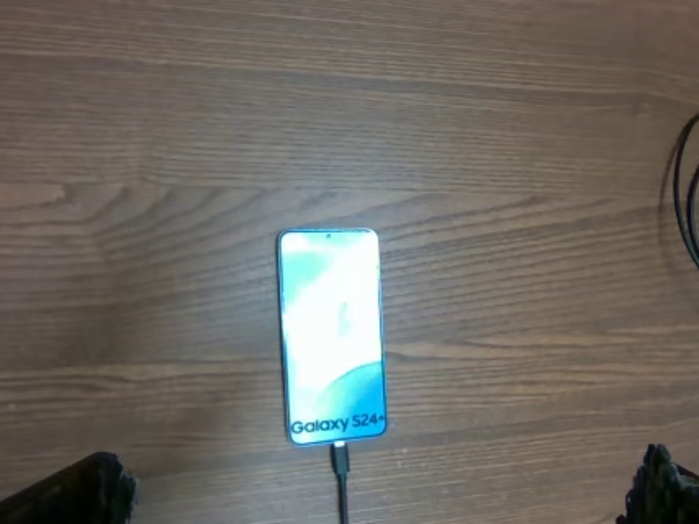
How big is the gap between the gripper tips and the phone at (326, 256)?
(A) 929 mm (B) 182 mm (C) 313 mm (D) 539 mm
(C) 313 mm
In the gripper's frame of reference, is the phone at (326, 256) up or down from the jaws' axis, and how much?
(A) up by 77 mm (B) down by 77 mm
(B) down by 77 mm
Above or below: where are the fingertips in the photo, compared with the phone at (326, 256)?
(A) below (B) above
(A) below
